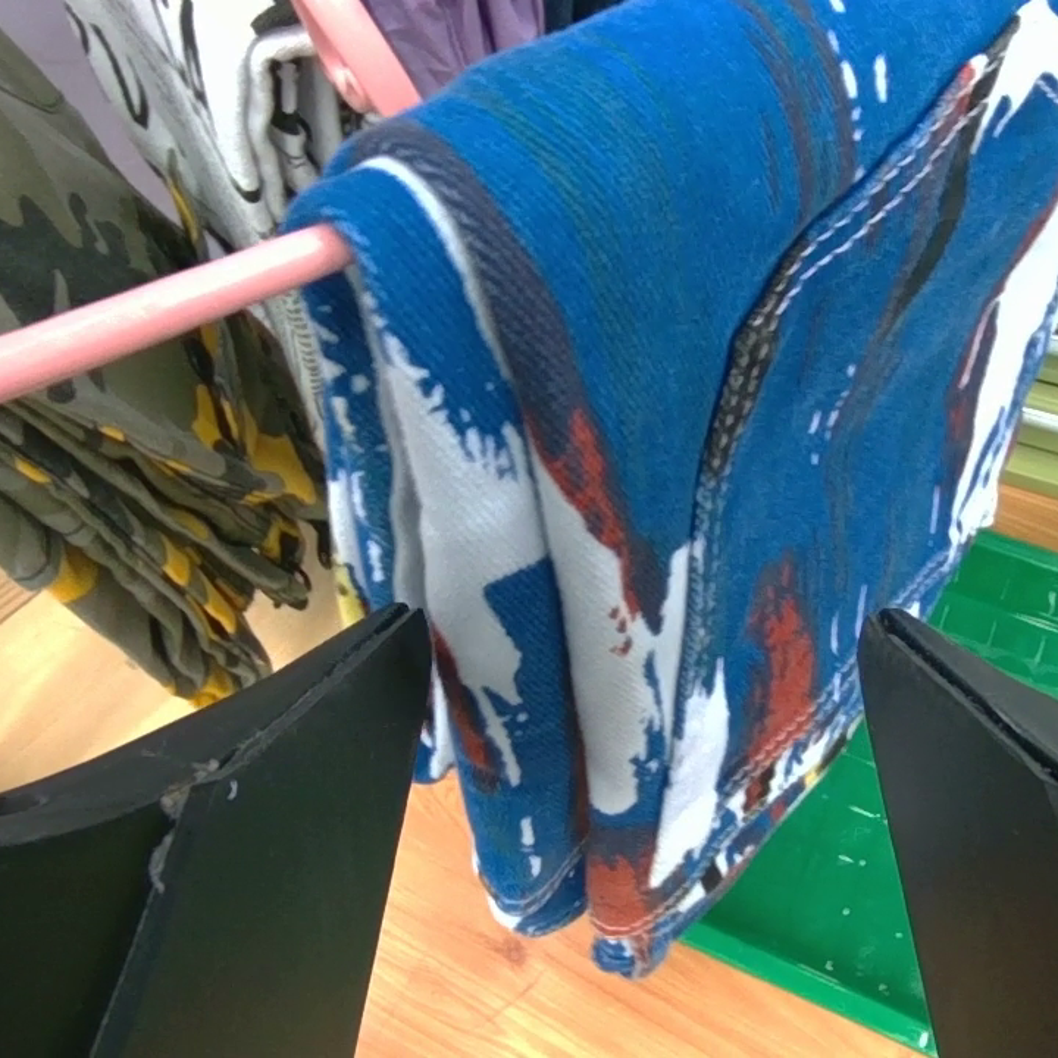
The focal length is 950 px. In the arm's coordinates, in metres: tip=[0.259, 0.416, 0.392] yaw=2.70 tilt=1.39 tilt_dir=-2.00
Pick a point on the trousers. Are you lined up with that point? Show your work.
Trousers: at (684, 376)
Where the gripper would land if lowered straight down: (636, 634)
Error right in the image: about 0.010 m
Error up in the image: about 0.014 m
Image right, in the arm's axes = (cos(yaw), sin(yaw)) = (cos(2.70), sin(2.70)) = (-0.904, 0.427)
Image up, in the arm's axes = (-sin(yaw), cos(yaw)) = (-0.427, -0.904)
Move = error right * image right + error up * image up = 0.010 * (-0.904, 0.427) + 0.014 * (-0.427, -0.904) = (-0.015, -0.008) m
Target = tip + move = (0.259, 0.416) + (-0.015, -0.008) = (0.244, 0.408) m
Distance to move = sqrt((-0.015)^2 + (-0.008)^2) = 0.017 m
Lined up (within 0.02 m)? 0.017 < 0.02, so yes
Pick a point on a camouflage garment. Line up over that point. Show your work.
Camouflage garment: at (0, 244)
Where the gripper would land if lowered straight down: (636, 634)
Error right in the image: about -0.197 m
Error up in the image: about 0.153 m
Image right, in the arm's axes = (cos(yaw), sin(yaw)) = (cos(2.70), sin(2.70)) = (-0.904, 0.427)
Image up, in the arm's axes = (-sin(yaw), cos(yaw)) = (-0.427, -0.904)
Move = error right * image right + error up * image up = -0.197 * (-0.904, 0.427) + 0.153 * (-0.427, -0.904) = (0.113, -0.222) m
Target = tip + move = (0.259, 0.416) + (0.113, -0.222) = (0.372, 0.194) m
Distance to move = sqrt(0.113^2 + (-0.222)^2) = 0.249 m
Lined up already (within 0.02 m)? 0.249 >= 0.02, so no
